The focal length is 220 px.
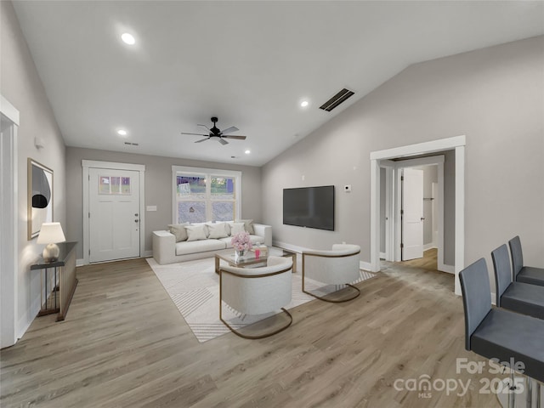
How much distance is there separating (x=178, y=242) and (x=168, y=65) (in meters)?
3.69

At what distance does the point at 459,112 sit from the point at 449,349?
10.0 ft

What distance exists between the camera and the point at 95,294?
3.27m

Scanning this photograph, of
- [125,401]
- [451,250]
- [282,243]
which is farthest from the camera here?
[282,243]

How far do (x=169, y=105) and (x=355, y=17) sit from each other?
2938 millimetres

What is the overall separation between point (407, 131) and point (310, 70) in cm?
188

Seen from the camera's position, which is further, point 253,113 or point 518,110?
point 253,113

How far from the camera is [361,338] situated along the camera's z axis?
223 cm

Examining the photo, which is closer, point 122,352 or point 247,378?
point 247,378

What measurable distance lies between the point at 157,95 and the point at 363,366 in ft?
13.9

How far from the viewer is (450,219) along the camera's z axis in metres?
4.29

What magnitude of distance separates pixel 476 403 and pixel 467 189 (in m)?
2.65

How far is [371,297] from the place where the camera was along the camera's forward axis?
3.15 m

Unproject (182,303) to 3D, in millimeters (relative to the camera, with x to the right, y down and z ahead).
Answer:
(-1207, 1333, 3021)

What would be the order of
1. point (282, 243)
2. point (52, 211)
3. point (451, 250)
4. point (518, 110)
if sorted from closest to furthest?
1. point (518, 110)
2. point (52, 211)
3. point (451, 250)
4. point (282, 243)

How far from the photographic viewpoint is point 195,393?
5.24 ft

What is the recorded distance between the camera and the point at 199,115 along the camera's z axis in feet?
13.3

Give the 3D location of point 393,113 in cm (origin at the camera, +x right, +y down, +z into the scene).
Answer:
(210, -157, 390)

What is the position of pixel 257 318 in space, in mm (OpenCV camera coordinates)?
(-164, 1338, 2627)

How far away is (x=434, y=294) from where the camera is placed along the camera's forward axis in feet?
10.7

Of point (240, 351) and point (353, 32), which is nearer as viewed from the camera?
point (240, 351)

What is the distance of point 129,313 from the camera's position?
9.01 feet

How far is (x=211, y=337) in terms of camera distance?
2268mm
